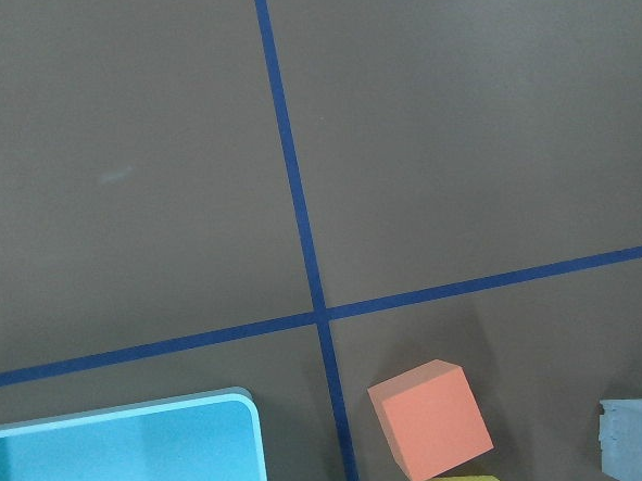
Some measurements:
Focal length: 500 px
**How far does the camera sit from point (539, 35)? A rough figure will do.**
18 inches.

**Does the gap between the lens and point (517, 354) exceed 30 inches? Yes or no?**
No.

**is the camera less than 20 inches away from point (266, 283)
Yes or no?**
Yes.

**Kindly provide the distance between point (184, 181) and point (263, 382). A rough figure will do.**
7 inches.

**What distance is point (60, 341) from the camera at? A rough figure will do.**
15 inches.

